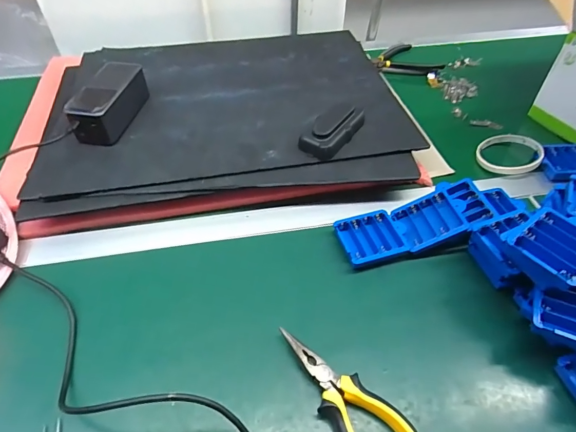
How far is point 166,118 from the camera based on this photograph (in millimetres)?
543

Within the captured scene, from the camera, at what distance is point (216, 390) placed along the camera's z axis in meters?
0.344

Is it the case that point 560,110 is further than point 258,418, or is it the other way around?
point 560,110

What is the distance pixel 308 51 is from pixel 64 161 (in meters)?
0.423

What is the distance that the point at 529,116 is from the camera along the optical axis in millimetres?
632

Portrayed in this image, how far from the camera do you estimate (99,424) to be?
0.324 m

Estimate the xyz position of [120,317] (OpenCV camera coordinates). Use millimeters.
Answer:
(-170, 103, 389)

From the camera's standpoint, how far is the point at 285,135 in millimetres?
515

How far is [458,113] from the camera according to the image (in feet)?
2.068

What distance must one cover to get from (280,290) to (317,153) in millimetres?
182

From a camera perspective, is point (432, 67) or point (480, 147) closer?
point (480, 147)

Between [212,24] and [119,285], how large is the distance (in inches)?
31.09

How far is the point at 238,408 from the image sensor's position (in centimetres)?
33.5

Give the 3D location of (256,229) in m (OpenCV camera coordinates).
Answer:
(-0.037, 0.016, 0.462)

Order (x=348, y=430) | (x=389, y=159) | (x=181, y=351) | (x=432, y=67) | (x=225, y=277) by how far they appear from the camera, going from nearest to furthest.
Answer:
(x=348, y=430) < (x=181, y=351) < (x=225, y=277) < (x=389, y=159) < (x=432, y=67)

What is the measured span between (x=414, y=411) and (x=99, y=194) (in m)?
0.400

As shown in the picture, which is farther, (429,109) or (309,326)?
(429,109)

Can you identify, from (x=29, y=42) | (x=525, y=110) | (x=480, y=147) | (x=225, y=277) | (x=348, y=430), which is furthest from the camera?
(x=29, y=42)

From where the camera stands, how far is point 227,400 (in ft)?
1.111

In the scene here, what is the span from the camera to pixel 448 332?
0.388 meters

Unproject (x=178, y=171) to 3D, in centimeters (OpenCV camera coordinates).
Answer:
(-13.4, -5.4, 46.9)

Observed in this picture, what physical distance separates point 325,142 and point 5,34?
1130mm

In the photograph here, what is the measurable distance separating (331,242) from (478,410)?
0.212 m
